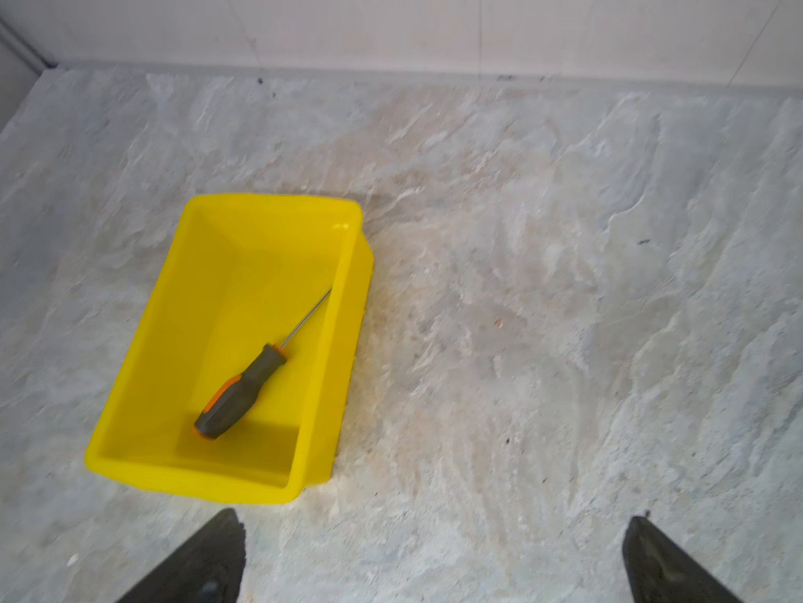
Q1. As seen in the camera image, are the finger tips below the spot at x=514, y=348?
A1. Yes.

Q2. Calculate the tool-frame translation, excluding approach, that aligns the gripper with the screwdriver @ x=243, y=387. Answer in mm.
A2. It's 194 millimetres to the left and 113 millimetres down.

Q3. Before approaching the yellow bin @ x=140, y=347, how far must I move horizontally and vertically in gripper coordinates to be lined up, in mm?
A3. To center the yellow bin @ x=140, y=347 on the tool axis, the gripper moves 265 millimetres to the left and 64 millimetres down.

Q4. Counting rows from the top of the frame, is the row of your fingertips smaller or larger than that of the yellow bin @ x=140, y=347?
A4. The row number is larger for the fingertips.

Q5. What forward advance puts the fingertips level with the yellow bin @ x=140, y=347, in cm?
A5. It's 20.6 centimetres.

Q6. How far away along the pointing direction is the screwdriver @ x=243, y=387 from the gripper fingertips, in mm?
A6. About 218 millimetres.

